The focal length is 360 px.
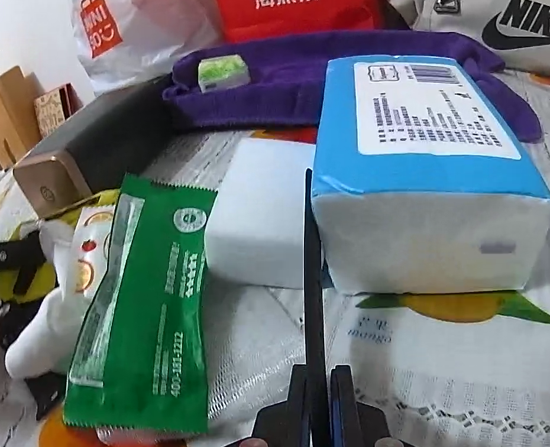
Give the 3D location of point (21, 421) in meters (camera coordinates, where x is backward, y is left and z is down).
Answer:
(-0.133, 0.135, 0.092)

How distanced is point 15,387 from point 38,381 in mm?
27

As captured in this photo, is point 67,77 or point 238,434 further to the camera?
point 67,77

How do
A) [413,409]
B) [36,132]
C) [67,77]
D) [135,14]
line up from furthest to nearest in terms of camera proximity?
1. [36,132]
2. [67,77]
3. [135,14]
4. [413,409]

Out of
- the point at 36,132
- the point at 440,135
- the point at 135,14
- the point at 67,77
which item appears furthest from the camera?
the point at 36,132

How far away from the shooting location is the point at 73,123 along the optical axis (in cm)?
25.8

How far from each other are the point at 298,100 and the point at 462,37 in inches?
9.42

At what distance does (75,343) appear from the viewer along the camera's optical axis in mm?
131

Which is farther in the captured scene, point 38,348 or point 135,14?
point 135,14

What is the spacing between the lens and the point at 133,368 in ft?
0.39

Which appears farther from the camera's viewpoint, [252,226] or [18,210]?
[18,210]

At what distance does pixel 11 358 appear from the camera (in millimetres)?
121

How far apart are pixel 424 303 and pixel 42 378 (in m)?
0.19

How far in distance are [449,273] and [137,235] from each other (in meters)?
0.14

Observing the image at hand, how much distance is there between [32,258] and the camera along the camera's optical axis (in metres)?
0.20

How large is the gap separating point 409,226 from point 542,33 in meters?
0.39

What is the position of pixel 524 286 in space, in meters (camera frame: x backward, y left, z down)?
(-0.131, -0.108, 0.024)

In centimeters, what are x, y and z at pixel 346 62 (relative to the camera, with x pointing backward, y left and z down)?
(-21.6, -4.3, -10.5)

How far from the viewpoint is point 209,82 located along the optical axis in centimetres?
37.0

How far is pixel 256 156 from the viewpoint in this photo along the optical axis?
18.1 cm

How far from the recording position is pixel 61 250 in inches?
5.97

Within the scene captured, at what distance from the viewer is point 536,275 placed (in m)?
0.14

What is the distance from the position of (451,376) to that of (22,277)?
25.3cm
